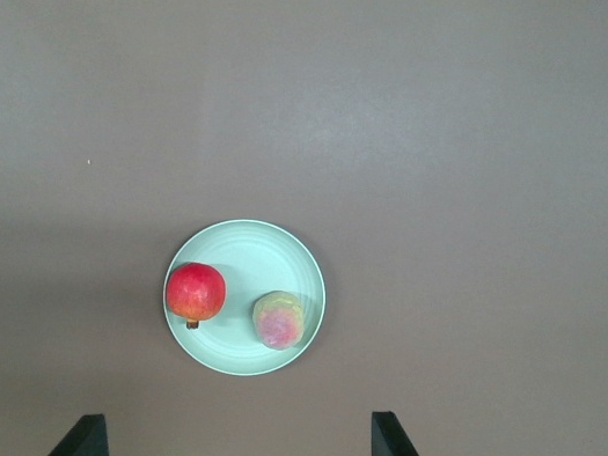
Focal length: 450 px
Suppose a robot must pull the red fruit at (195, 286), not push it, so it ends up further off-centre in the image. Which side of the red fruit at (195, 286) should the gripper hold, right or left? left
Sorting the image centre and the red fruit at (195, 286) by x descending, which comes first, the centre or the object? the centre
